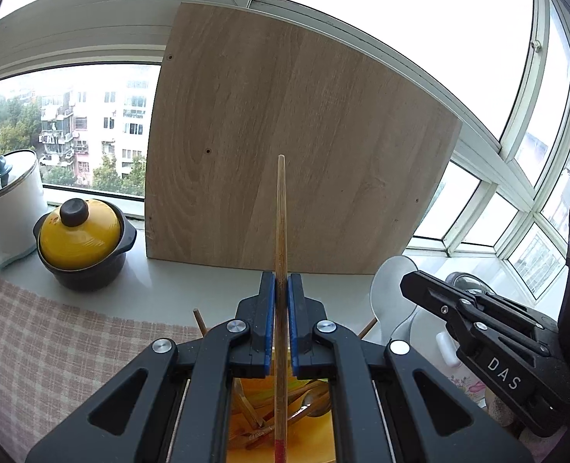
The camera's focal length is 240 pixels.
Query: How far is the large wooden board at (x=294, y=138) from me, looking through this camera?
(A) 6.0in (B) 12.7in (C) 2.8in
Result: B
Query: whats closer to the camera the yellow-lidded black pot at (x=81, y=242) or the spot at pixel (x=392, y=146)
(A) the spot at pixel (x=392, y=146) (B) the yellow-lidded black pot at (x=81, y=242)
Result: B
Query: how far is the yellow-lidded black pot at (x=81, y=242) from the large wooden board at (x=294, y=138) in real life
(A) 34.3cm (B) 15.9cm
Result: A
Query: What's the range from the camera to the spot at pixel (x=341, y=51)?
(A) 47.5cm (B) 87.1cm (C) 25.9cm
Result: C
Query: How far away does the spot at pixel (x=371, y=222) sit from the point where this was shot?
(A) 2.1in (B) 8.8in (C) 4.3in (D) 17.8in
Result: D
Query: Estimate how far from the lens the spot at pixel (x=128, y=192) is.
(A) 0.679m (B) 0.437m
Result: B
